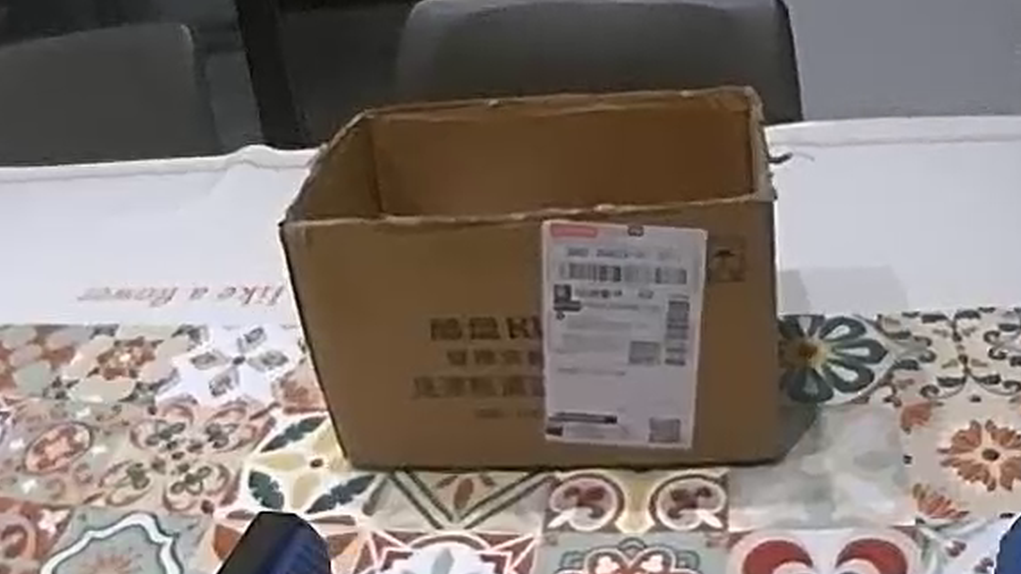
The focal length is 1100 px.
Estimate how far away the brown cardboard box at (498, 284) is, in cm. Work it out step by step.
Real span: about 23.1 cm
Edge pixels: (296, 292), (775, 274)
Span in pixels = sqrt((775 - 296)^2 + (292 - 274)^2) = 479 px
Distance = focal length * real span / span in pixels = 1100 * 23.1 / 479 = 53.0 cm
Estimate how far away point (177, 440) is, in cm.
60.7
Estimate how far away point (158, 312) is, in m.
0.74
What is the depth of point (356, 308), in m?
0.52
